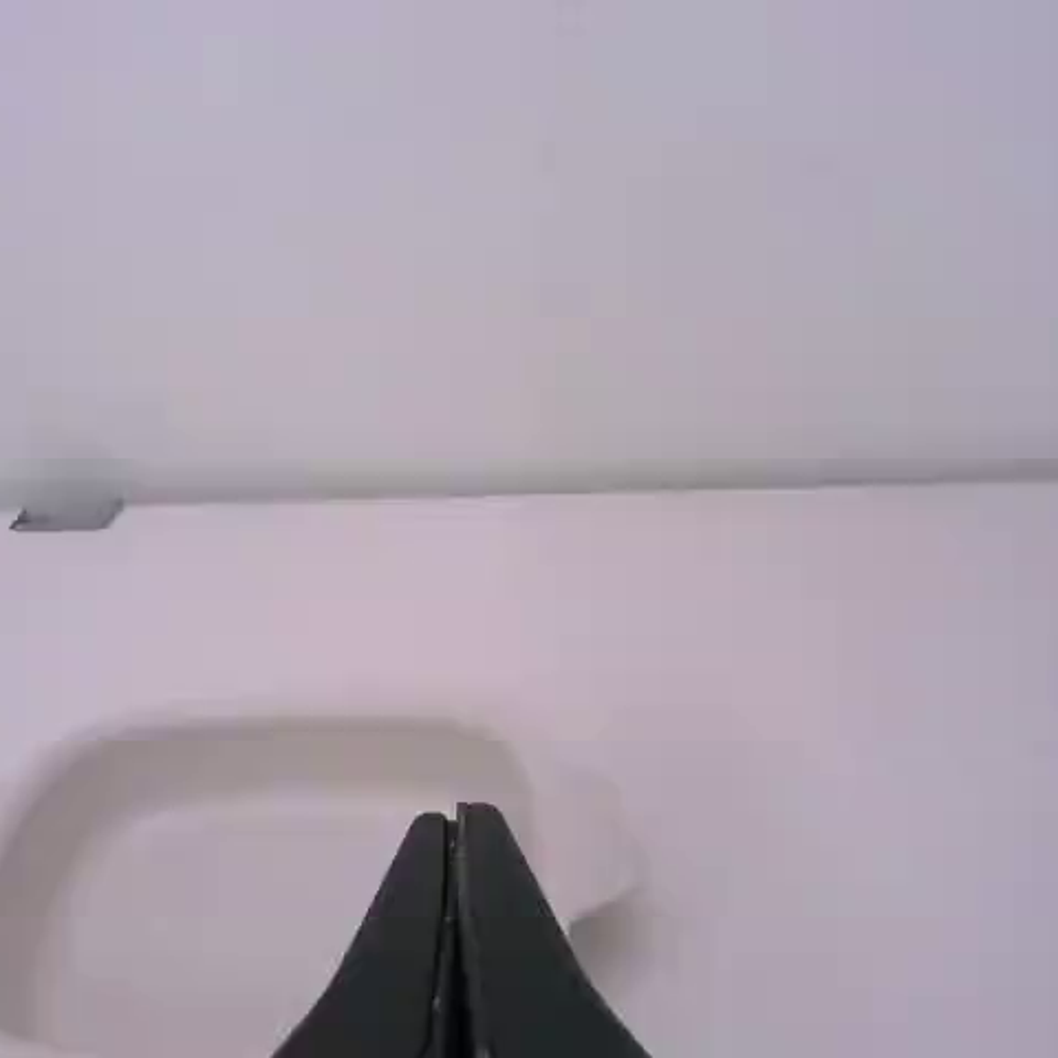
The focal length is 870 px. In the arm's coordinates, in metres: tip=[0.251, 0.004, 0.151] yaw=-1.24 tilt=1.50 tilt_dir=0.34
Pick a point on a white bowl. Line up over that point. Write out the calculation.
White bowl: pixel (157, 898)
Where the gripper would land: below the image
Gap right in the image ≈ -0.112 m
Gap up in the image ≈ 0.139 m
Image right, in the arm's axes = (cos(yaw), sin(yaw)) = (cos(-1.24), sin(-1.24)) = (0.325, -0.946)
Image up, in the arm's axes = (-sin(yaw), cos(yaw)) = (0.946, 0.325)
Move = gap right · image right + gap up · image up = -0.112 · (0.325, -0.946) + 0.139 · (0.946, 0.325) = (0.095, 0.151) m
New position = tip + move = (0.251, 0.004) + (0.095, 0.151) = (0.346, 0.155) m
Length of the move = √(0.095² + 0.151²) = 0.178 m
Lined up before moving (within 0.02 m)? 0.178 ≥ 0.02, so no
